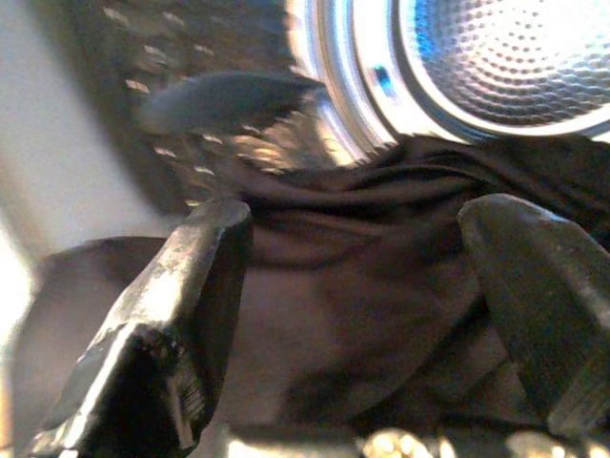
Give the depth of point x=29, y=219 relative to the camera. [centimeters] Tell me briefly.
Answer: The camera is 21.6 cm from point x=29, y=219.
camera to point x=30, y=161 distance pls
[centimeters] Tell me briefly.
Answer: Roughly 22.7 cm from the viewpoint.
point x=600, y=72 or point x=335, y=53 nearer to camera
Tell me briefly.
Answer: Should be point x=600, y=72.
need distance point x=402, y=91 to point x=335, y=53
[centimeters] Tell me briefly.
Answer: 11.1 cm
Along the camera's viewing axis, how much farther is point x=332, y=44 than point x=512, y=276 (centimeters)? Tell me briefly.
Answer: Point x=332, y=44 is farther by 47.6 cm.
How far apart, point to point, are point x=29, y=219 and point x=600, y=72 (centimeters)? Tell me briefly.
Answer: 56.9 cm
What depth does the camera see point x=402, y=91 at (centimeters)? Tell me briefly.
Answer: 55.0 cm, roughly.
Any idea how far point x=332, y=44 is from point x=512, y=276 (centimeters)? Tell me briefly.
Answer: That's roughly 54.7 cm.
